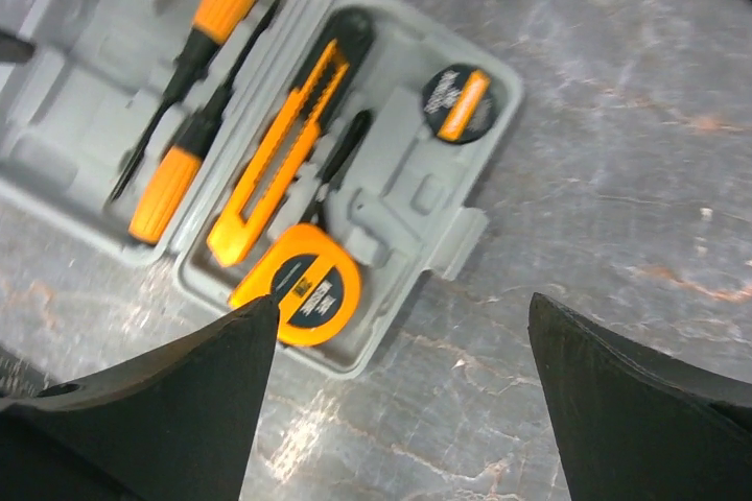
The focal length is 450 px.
Gripper shoves the round tape measure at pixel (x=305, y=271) sideways, camera view: which way does it go, right or left?
a. left b. right
Answer: a
Before grasping, the arm should get the case at pixel (x=68, y=104) into the image centre. Should the camera yaw left or right?
a. left b. right
Answer: a
